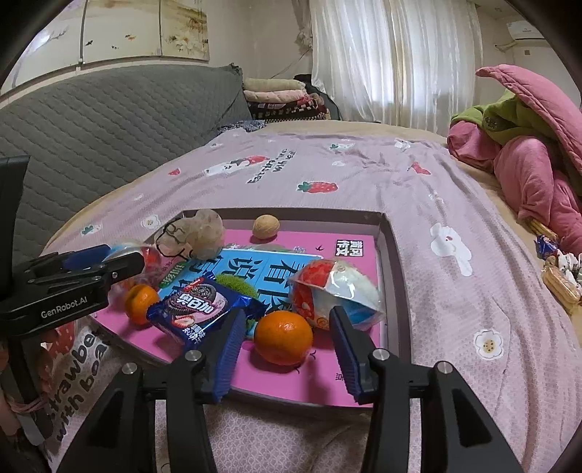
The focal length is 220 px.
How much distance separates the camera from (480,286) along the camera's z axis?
178 millimetres

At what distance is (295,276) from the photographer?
6.43 inches

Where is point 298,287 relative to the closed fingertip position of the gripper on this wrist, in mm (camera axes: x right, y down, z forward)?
(5, -14, 22)

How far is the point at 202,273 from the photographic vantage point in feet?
0.785

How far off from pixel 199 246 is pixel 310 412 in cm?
20.3

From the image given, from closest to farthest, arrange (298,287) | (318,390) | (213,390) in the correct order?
(213,390) → (318,390) → (298,287)

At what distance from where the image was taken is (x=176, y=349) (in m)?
0.157

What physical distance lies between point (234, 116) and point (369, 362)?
1.703 m

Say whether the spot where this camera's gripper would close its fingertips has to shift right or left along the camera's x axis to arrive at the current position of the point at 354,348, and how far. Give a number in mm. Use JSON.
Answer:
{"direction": "right", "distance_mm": 24}

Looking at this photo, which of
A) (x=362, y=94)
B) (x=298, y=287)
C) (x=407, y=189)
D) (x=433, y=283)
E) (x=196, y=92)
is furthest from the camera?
(x=362, y=94)

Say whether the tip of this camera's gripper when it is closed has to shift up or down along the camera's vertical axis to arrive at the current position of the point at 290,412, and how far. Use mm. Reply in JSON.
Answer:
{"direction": "down", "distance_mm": 58}

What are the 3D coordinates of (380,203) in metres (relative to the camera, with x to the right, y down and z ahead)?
(0.151, -0.085, 0.342)

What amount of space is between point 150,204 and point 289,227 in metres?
0.328

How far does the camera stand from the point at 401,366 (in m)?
0.066

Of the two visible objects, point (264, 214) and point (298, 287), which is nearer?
point (298, 287)

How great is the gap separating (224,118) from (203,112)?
212mm

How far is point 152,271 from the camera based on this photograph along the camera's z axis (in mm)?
198

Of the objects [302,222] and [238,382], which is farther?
[302,222]

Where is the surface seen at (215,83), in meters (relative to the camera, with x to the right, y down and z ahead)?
(-0.499, -1.164, 1.131)

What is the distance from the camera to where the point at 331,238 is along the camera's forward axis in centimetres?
26.8

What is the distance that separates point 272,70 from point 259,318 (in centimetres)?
289.5

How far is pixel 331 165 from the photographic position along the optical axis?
1.636 ft

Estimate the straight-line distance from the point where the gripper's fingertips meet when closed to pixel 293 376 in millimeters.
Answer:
46

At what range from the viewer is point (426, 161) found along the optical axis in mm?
500

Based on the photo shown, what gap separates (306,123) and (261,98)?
608mm

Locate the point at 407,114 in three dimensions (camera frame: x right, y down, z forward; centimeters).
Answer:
(136.2, -160.9, 191.9)

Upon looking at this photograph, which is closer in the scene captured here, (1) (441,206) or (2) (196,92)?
(1) (441,206)
